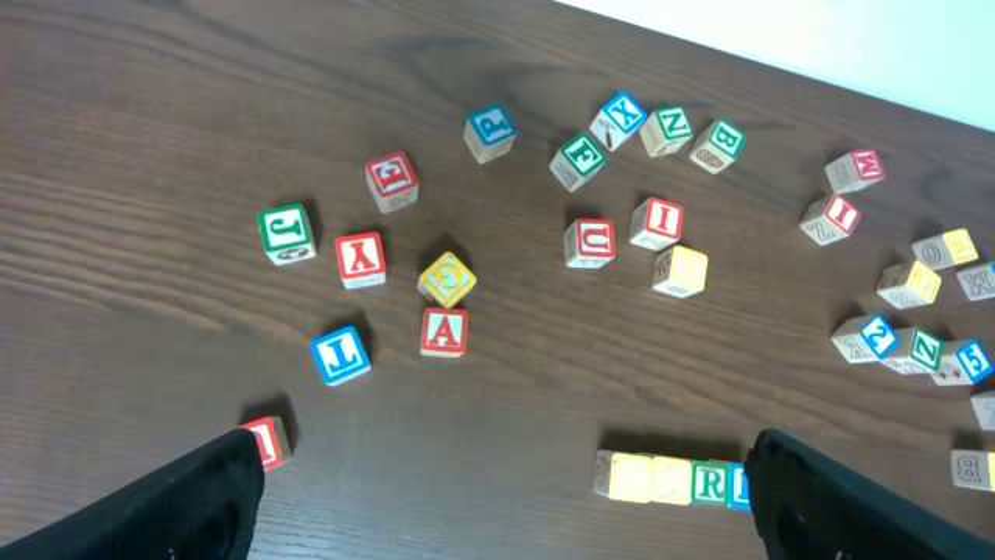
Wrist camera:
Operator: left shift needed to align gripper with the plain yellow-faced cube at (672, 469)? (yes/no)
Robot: No
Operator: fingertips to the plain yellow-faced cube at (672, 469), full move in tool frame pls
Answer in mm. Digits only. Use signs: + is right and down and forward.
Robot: (121, 204, 190)
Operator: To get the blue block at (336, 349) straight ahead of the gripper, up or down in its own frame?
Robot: down
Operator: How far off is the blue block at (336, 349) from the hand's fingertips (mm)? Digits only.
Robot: 258
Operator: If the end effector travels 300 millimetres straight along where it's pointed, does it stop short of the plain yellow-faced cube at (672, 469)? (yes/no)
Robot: No
